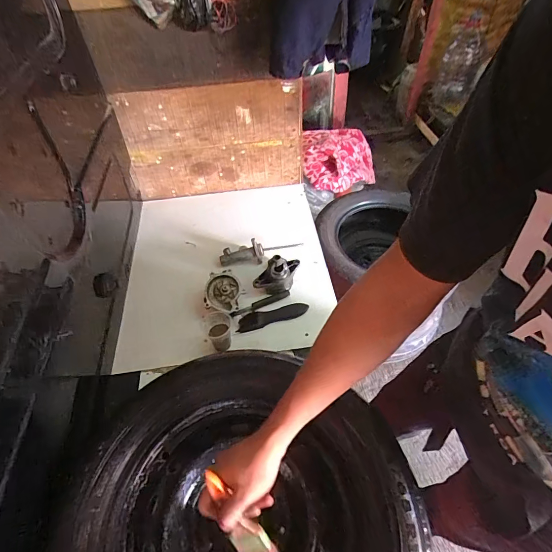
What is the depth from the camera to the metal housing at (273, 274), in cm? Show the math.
Edges: (282, 257), (268, 294)
Physical span across the view ≈ 10.4 cm
Apparent span = √((282 - 268)² + (294 - 257)²) = 40 px
Focal length ≈ 350 px
Distance from the camera = focal length × physical span / apparent span = 350 × 10.4 / 40 = 91.0 cm
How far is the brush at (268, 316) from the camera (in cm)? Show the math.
Edges: (238, 325), (308, 306)
Physical span across the view ≈ 18.6 cm
Apparent span = √((308 - 238)² + (325 - 306)²) = 73 px
Distance from the camera = focal length × physical span / apparent span = 350 × 18.6 / 73 = 89.2 cm
